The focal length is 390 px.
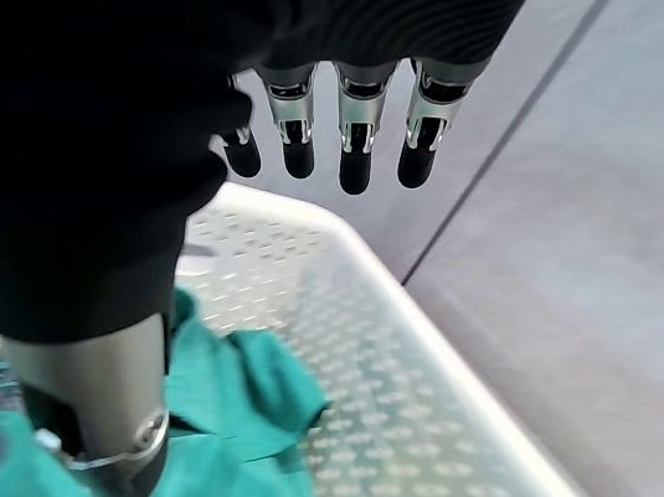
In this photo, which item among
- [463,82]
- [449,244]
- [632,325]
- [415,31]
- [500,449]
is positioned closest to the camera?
[415,31]

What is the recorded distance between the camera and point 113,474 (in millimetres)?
63

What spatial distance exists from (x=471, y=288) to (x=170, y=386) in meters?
0.403

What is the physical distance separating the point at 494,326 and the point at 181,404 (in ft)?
1.303

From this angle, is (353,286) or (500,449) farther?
(353,286)

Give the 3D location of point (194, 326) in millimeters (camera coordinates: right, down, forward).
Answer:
(-84, 48, 236)

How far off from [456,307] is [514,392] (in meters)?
0.118

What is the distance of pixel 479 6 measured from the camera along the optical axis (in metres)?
0.073

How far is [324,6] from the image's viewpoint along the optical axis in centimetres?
7.0

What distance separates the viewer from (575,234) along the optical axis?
0.438 meters

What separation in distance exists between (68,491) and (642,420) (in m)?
0.472

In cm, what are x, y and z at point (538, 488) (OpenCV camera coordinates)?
(9.5, 11.1, 17.8)

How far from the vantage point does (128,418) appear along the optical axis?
61 millimetres

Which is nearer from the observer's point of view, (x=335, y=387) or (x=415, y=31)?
(x=415, y=31)

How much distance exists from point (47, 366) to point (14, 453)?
0.138 metres

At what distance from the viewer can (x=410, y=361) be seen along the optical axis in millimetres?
230

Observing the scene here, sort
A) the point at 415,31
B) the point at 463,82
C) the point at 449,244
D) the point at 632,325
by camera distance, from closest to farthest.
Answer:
the point at 415,31 < the point at 463,82 < the point at 632,325 < the point at 449,244

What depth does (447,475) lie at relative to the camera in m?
0.204

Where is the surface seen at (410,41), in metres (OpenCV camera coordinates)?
(0.016, -0.042, 0.082)

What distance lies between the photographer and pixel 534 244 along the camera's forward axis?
0.462 meters

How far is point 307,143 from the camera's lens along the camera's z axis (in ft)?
0.552

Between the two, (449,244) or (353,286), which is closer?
(353,286)

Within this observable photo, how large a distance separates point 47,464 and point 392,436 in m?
0.169
